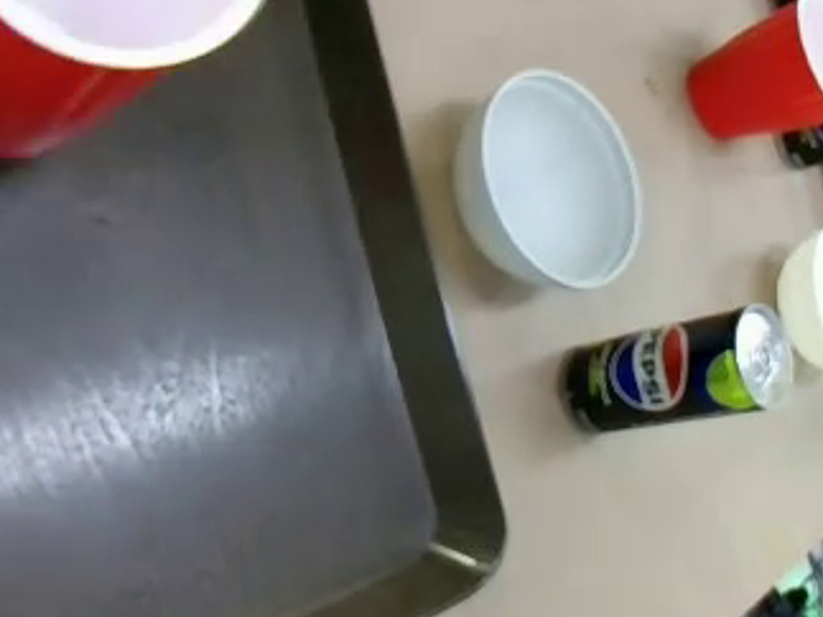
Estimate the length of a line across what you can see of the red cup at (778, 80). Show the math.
Real size ≈ 8.0 cm
Edge pixels: (769, 17), (786, 130)
Size in pixels = √((786 - 769)² + (130 - 17)²) = 114 px
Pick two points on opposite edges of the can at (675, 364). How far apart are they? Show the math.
Real size ≈ 4.7 cm
Edge pixels: (670, 325), (684, 418)
Size in pixels = √((684 - 670)² + (418 - 325)²) = 94 px
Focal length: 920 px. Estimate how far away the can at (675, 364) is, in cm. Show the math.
Depth = focal length · real size / size in pixels = 920 · 4.7 / 94 = 46.0 cm
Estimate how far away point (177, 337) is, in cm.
35.1
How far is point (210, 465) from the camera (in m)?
0.352
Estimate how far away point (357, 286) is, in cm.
42.5
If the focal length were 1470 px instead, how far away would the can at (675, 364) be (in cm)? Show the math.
Depth = focal length · real size / size in pixels = 1470 · 4.7 / 94 = 73.5 cm
